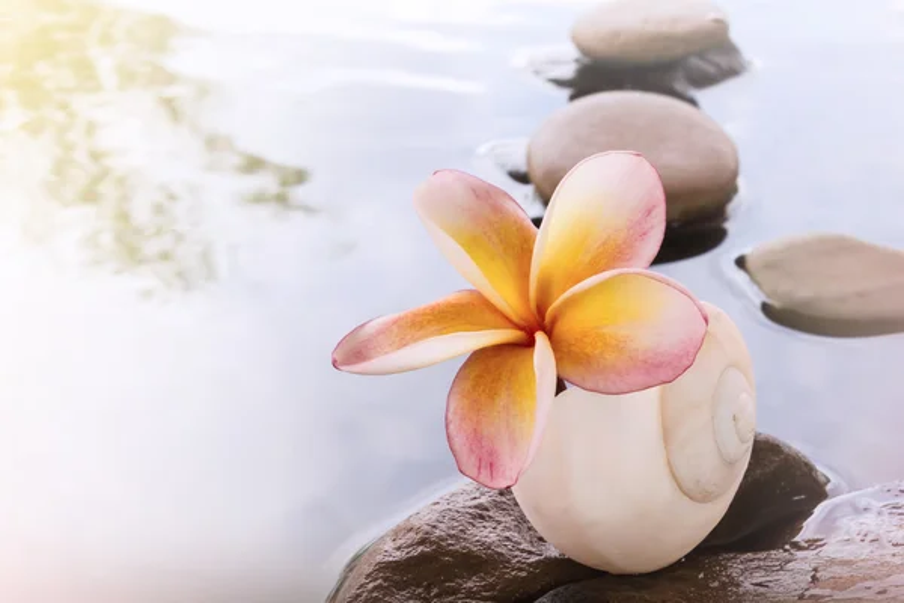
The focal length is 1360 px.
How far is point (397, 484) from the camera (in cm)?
33.6
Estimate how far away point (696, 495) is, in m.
0.268
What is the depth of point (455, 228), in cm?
26.3
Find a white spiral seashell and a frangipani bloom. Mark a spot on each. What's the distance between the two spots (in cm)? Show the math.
White spiral seashell: pixel (645, 462), depth: about 26.3 cm
Frangipani bloom: pixel (538, 306), depth: about 25.7 cm
Offset across the image: about 3.7 cm
Depth offset = 26.3 - 25.7 = 0.6 cm
Total distance = sqrt(offset across the image^2 + depth offset^2) = sqrt(3.7^2 + 0.6^2) = 3.7 cm
